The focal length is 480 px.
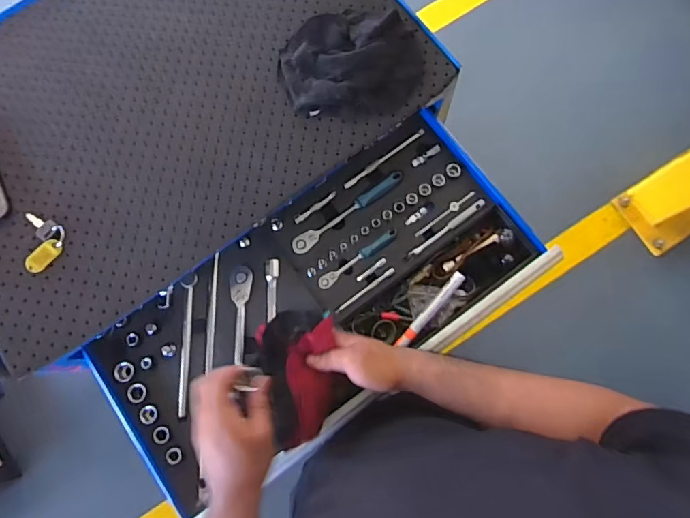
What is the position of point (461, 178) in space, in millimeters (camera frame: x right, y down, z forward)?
(171, -117, 707)

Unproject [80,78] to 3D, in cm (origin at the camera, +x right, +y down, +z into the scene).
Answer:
(-36.5, -24.9, 68.1)

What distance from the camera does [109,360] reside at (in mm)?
676

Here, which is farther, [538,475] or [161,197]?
[161,197]

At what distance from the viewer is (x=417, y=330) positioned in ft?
2.223

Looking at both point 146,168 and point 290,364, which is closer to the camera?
point 290,364

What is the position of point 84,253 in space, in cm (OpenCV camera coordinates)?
(-33.0, -0.7, 62.5)

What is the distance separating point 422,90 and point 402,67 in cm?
4.1

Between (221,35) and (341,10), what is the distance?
0.171 m

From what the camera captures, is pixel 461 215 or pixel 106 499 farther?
pixel 106 499

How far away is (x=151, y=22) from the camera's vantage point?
696mm

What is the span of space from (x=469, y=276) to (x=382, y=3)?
1.319ft

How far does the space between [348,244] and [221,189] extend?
189 millimetres

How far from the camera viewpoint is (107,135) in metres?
0.660

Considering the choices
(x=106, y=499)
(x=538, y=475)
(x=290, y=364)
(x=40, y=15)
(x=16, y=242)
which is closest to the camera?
(x=538, y=475)

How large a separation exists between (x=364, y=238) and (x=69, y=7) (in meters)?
0.538

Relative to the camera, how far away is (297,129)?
2.117ft

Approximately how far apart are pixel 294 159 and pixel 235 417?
32.6 cm

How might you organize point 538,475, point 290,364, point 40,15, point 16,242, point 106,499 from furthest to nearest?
point 106,499 > point 40,15 > point 16,242 > point 290,364 > point 538,475

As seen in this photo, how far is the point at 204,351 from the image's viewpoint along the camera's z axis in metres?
0.679

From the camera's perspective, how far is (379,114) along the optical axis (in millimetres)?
641

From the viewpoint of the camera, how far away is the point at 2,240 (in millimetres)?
628

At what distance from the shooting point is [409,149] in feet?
2.385
